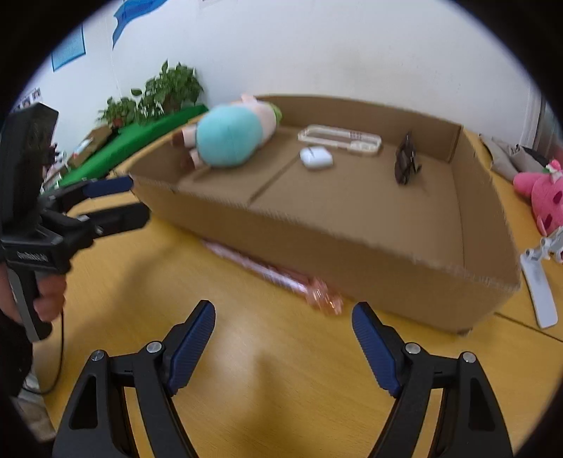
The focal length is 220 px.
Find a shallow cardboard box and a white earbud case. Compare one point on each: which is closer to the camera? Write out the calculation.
Shallow cardboard box: pixel (352, 247), depth ≈ 10.9 cm
White earbud case: pixel (316, 159), depth ≈ 28.8 cm
Depths: 10.9 < 28.8
Closer: shallow cardboard box
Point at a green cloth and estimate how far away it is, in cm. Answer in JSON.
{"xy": [141, 141], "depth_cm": 85.7}
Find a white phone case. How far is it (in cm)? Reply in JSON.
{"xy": [338, 137], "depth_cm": 36.3}
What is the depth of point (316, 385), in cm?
12.5
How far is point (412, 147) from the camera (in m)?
0.235
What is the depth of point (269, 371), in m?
0.136
